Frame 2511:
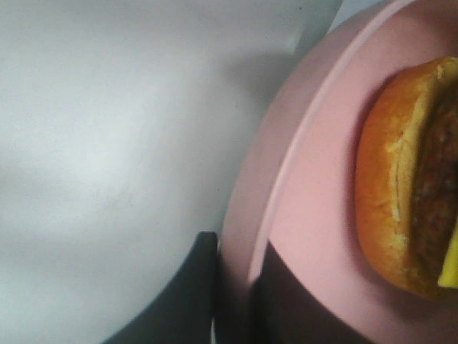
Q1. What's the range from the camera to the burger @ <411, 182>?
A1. Approx. 14.4cm

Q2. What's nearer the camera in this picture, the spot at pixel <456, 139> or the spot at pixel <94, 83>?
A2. The spot at pixel <456, 139>

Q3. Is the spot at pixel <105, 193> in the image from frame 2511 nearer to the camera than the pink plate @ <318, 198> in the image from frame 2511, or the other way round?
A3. The pink plate @ <318, 198> in the image from frame 2511

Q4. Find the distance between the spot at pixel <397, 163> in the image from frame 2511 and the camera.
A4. Approx. 14.2cm

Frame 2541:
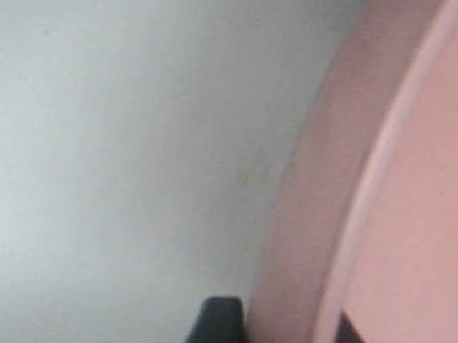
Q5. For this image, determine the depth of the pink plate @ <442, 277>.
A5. Approx. 14.3cm

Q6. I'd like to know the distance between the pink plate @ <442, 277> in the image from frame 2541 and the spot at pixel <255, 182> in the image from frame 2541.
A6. Approx. 11.1cm

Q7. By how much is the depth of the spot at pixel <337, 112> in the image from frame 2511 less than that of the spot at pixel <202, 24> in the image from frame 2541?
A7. 8.1cm

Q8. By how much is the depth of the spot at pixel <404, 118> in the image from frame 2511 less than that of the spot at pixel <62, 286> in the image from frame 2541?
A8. 7.5cm

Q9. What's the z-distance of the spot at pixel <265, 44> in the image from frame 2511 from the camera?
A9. Approx. 21.6cm

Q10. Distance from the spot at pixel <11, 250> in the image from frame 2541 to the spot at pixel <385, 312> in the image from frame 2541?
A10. Approx. 11.4cm

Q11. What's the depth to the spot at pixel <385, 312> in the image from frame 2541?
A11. Approx. 13.3cm

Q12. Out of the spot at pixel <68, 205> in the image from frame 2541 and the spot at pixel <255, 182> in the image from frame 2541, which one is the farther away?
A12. The spot at pixel <255, 182> in the image from frame 2541

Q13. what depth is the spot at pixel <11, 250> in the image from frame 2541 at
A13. Approx. 20.7cm

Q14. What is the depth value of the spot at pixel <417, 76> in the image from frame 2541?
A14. Approx. 8.6cm

